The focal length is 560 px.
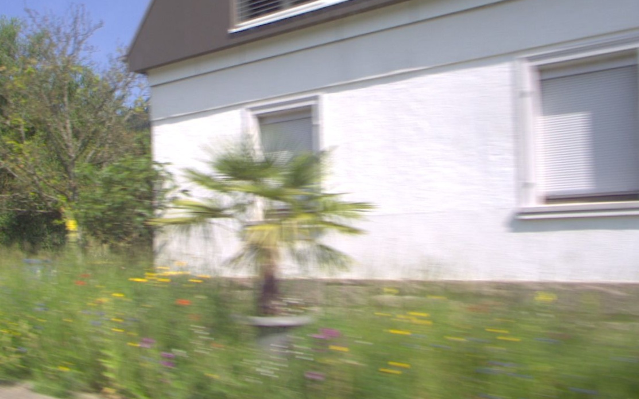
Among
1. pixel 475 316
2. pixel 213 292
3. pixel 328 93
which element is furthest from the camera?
pixel 328 93

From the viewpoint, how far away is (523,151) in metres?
6.88

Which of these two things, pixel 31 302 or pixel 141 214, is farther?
pixel 141 214

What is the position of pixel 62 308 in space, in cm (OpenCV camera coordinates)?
(-246, 100, 509)

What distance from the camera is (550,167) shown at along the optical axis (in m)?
6.93

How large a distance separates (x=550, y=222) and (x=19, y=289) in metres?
5.93

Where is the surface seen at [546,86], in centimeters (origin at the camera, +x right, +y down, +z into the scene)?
(256, -124, 698)

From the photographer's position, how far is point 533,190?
22.4 feet

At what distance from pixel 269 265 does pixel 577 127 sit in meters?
3.91

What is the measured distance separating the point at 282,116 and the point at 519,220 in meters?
3.59

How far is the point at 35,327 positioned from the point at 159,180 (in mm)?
4123

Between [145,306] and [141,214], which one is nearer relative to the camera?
[145,306]

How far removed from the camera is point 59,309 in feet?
16.2

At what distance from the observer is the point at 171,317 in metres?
4.75

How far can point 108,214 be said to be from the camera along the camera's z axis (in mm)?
8959

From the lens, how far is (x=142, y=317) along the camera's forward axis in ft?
15.8

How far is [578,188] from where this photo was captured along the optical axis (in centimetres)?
674

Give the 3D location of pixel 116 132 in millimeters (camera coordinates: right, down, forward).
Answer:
(-6222, -2004, 16677)

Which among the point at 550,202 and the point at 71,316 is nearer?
the point at 71,316

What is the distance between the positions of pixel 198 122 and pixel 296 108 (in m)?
1.77

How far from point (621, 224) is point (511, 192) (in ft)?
3.69

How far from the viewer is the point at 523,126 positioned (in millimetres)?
6866

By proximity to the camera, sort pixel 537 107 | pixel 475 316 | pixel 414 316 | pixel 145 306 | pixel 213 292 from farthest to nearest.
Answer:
pixel 537 107
pixel 213 292
pixel 145 306
pixel 475 316
pixel 414 316
